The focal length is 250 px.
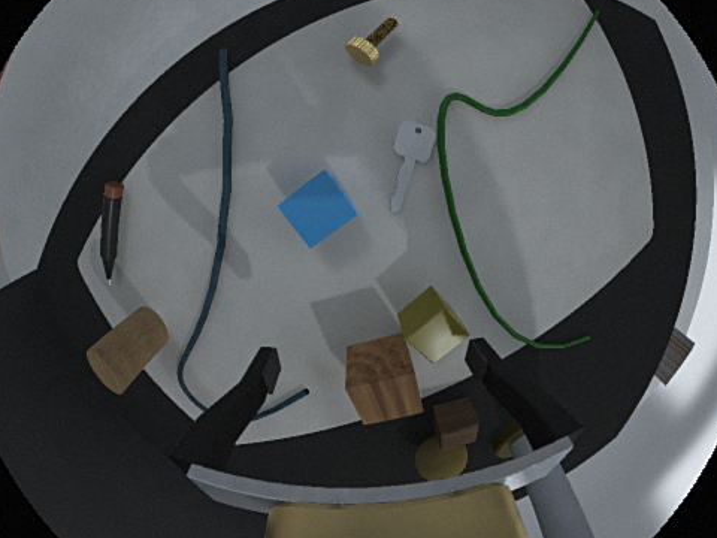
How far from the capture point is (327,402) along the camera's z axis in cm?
20.2

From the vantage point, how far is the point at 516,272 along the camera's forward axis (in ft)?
0.53

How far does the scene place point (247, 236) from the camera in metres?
0.15

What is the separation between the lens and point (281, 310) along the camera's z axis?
6.61 inches

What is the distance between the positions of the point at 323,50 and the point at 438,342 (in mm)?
191

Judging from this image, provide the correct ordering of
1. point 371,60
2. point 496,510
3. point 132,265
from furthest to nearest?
1. point 132,265
2. point 371,60
3. point 496,510

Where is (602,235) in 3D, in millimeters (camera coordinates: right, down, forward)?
(222, -29, 150)

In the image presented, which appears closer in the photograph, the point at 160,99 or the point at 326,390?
the point at 160,99

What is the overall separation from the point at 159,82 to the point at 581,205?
34.0 cm

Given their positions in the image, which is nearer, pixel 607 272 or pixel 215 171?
pixel 215 171

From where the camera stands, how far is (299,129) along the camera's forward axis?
0.417 ft

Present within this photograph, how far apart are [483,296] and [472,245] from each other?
0.04 m

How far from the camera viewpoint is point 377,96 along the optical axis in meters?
0.12

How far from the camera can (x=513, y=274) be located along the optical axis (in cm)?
16.1

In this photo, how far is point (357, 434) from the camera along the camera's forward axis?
223 millimetres

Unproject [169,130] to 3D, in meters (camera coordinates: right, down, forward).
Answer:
(-0.131, -0.095, 0.120)

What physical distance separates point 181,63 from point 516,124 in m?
0.24
